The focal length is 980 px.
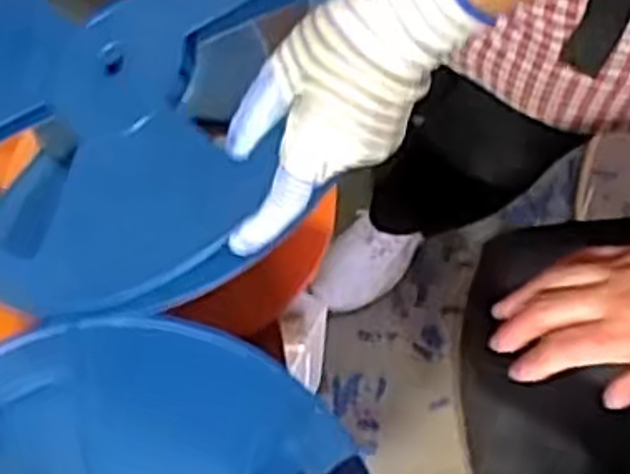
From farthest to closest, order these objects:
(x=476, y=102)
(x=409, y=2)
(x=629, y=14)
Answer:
(x=476, y=102)
(x=629, y=14)
(x=409, y=2)

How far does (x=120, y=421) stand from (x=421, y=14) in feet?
0.95

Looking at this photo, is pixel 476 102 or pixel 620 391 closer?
pixel 620 391

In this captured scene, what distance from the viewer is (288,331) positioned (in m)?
0.88

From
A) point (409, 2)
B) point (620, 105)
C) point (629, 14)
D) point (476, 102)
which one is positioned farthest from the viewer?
point (476, 102)

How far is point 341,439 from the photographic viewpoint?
57.5 cm

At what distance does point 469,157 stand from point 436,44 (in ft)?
1.73

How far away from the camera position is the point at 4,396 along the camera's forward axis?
1.920 feet

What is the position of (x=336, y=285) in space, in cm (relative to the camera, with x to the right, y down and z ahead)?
(2.7, 6.3, 127.7)

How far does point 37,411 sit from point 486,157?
565mm

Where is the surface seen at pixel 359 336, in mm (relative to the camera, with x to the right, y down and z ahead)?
(57, 129, 1270)

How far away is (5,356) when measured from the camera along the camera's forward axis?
1.924 ft

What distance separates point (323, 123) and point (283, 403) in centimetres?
17.9

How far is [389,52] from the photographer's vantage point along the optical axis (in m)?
0.50

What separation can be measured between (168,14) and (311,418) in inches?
11.08

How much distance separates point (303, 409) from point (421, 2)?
244 millimetres

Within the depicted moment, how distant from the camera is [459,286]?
131.1cm

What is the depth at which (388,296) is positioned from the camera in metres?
1.29

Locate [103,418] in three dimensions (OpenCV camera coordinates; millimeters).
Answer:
(-126, 108, 576)

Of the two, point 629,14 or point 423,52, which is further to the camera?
point 629,14

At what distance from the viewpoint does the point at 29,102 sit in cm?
64.1

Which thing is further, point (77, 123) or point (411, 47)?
point (77, 123)

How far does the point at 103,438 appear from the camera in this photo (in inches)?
22.51
